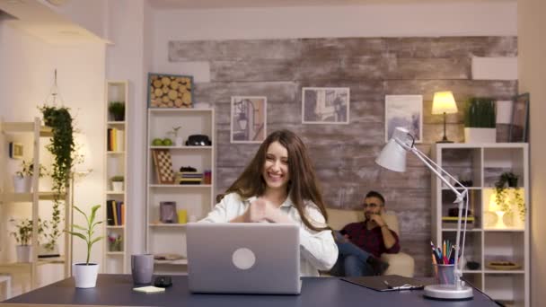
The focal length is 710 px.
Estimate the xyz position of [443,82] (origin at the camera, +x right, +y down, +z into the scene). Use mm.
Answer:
(1603, -673, 6719)

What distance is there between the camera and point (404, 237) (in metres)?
6.67

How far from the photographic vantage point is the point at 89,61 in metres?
6.66

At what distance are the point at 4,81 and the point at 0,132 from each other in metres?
0.46

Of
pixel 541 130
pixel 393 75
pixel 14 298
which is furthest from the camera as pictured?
pixel 393 75

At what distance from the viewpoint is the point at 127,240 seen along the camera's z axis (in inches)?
256

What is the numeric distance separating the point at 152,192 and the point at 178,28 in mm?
1639

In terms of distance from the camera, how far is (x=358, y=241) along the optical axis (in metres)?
6.09

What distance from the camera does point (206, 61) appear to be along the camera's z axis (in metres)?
6.96

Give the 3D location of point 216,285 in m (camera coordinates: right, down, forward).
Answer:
(-0.19, 0.45, 2.44)

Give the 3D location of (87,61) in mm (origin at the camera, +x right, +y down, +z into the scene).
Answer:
(-1732, -860, 6660)

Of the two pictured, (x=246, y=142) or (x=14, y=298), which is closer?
(x=14, y=298)

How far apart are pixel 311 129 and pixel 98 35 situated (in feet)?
7.00

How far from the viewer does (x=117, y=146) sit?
21.5ft

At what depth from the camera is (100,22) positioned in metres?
6.34

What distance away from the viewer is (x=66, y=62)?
666 cm

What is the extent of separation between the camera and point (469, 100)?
21.4 ft

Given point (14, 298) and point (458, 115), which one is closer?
point (14, 298)

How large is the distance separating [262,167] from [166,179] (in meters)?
3.91

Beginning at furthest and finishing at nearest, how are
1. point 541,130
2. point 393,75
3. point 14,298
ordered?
1. point 393,75
2. point 541,130
3. point 14,298

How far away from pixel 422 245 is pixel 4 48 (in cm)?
408

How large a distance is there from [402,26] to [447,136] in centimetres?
113

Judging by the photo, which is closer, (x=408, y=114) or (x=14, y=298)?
(x=14, y=298)
